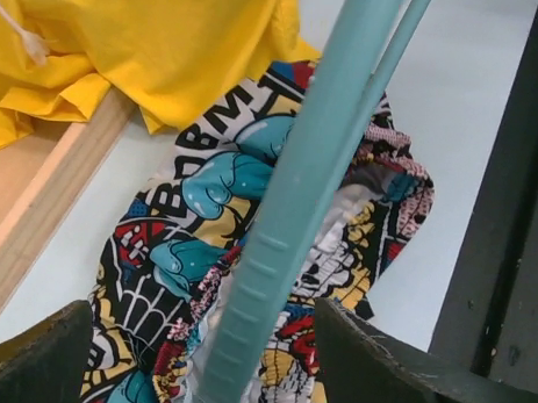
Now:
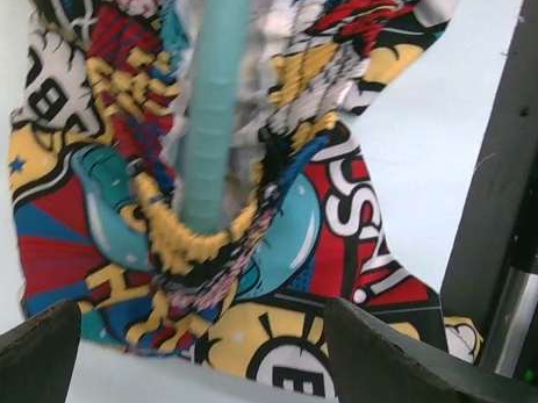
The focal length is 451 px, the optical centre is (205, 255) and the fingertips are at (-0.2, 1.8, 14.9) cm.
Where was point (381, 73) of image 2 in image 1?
[317, 399]
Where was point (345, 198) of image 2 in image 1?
out of view
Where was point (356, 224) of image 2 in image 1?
out of view
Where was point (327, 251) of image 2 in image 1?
out of view
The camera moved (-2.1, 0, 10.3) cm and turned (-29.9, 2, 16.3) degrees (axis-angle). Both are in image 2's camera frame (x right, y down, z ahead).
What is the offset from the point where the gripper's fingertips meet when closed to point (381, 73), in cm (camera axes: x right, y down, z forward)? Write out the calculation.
Match in image 1: (317, 399)
Lens distortion: small
Without the rotation = (317, 399) rotated by (29.9, -2, -16.3) degrees = (301, 126)
Disparity in x = 301 − 381 = -80 px
Pixels from centre = 301 − 205 = 96 px
Depth = (focal length × move right − pixels from centre × move ahead) / disparity = (451 × (-2.1) − 96 × 10.3) / (-80) = (-947.1 − 988.8) / (-80) = -1935.9 / (-80) = 24.2 cm
Right of the camera ≈ 9.6 cm
Down from the camera ≈ -9.8 cm
Offset = (right, down, depth) − fingertips = (9.6, -9.8, 24.2) − (-0.2, 1.8, 14.9) = (9.8, -11.6, 9.3) cm
Between the fingers? no
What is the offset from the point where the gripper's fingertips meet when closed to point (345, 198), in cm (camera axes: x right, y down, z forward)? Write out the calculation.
Match in image 1: out of view, so can't triangulate
Depth ≈ 24.6 cm
Right of the camera = (x − centre x) × depth / focal length = (345 − 205) × 24.6 / 451 = 7.6 cm
Down from the camera = (y − centre y) × depth / focal length = (198 − 255) × 24.6 / 451 = -3.1 cm
Offset = (right, down, depth) − fingertips = (7.6, -3.1, 24.6) − (-0.2, 1.8, 14.9) = (7.8, -4.9, 9.7) cm
Between the fingers? no
